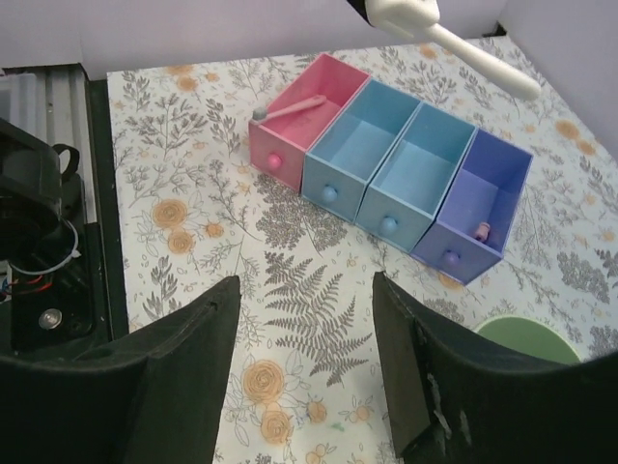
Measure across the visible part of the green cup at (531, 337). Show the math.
Actual size ≈ 6.3 cm
Edges: (483, 322), (575, 352)
Apparent size = √((575 - 483)² + (352 - 322)²) = 97 px
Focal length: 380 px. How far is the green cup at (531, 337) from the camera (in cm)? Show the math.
Distance from the camera = focal length × actual size / apparent size = 380 × 6.3 / 97 = 24.7 cm
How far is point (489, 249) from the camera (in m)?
0.371
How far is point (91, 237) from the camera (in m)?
0.416
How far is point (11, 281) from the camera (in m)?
0.371
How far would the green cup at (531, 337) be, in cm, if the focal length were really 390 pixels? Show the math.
Distance from the camera = focal length × actual size / apparent size = 390 × 6.3 / 97 = 25.3 cm
